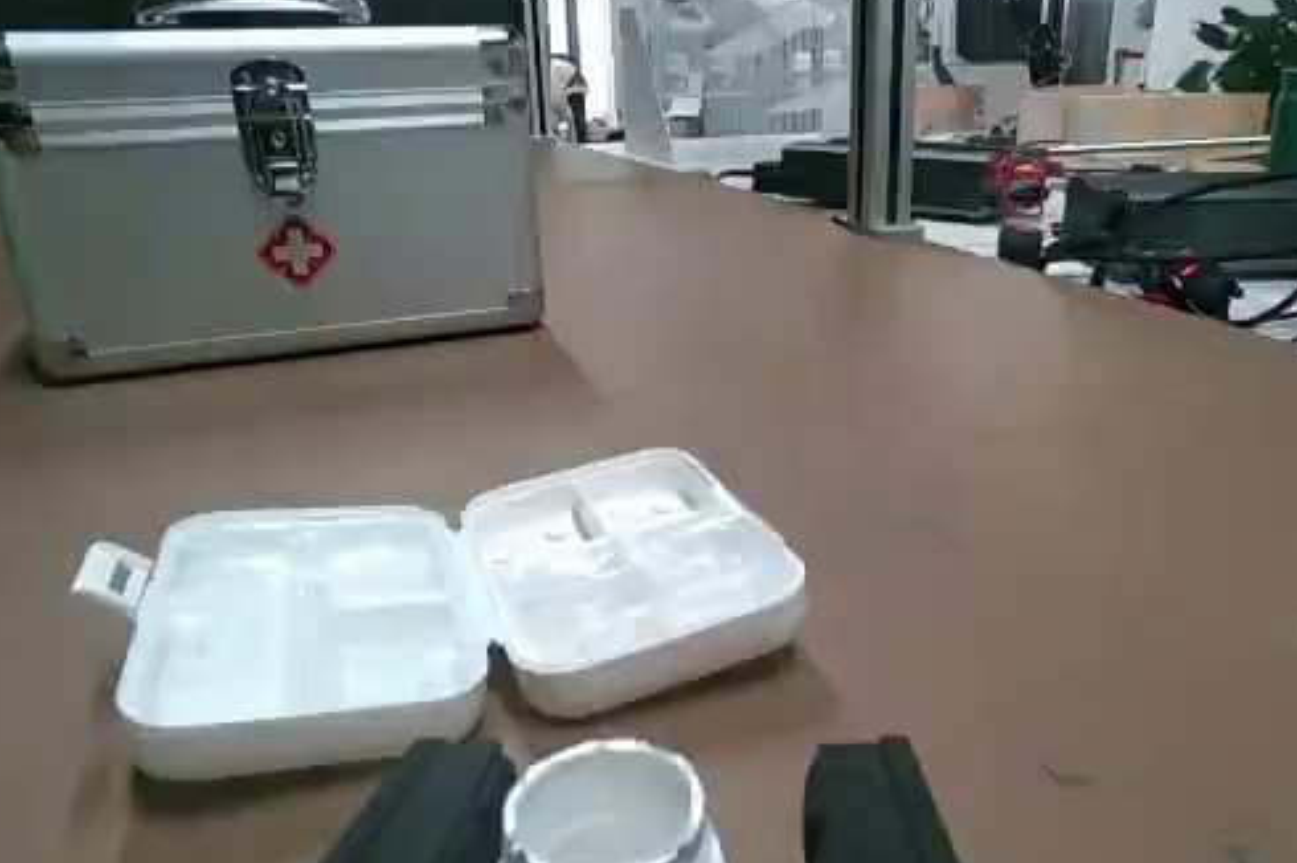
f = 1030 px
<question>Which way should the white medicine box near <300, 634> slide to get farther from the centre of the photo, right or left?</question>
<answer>Left.</answer>
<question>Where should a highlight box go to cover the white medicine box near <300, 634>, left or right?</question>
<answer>Left.</answer>
